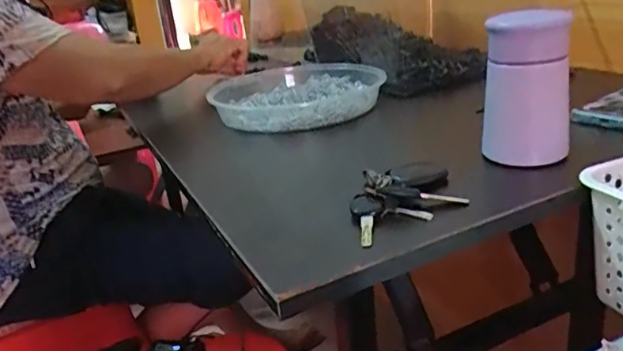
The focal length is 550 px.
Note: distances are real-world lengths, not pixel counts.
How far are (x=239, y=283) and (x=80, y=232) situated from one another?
0.291m

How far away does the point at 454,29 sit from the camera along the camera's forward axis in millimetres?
1243

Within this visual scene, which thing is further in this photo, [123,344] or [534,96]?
[123,344]

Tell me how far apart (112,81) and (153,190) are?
103.1cm

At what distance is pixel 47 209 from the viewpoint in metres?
0.814

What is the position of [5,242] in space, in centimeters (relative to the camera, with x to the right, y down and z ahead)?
(-42.9, 9.3, 76.7)

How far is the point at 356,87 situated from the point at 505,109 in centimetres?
25.3

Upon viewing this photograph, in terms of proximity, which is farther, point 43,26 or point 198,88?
point 198,88

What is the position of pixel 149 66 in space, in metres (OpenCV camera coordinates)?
(-0.224, -0.150, 0.758)

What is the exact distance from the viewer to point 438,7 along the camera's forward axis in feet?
3.947

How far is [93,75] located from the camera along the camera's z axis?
2.497 feet

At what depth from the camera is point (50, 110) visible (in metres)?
0.888

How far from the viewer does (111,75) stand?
0.757 metres

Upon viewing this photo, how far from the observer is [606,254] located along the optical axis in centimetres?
44.3

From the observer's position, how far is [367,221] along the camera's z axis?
413 millimetres

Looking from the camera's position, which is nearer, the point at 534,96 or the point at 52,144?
the point at 534,96

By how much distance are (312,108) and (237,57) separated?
437mm

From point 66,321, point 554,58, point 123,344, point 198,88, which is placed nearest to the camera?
point 554,58

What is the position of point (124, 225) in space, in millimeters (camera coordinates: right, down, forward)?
(-297, 80, 872)

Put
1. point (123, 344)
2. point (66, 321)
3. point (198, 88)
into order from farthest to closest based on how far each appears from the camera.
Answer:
point (198, 88) > point (66, 321) > point (123, 344)

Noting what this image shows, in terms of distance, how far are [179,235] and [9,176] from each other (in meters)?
0.262

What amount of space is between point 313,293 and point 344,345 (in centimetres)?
27.2

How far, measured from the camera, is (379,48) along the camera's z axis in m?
0.875
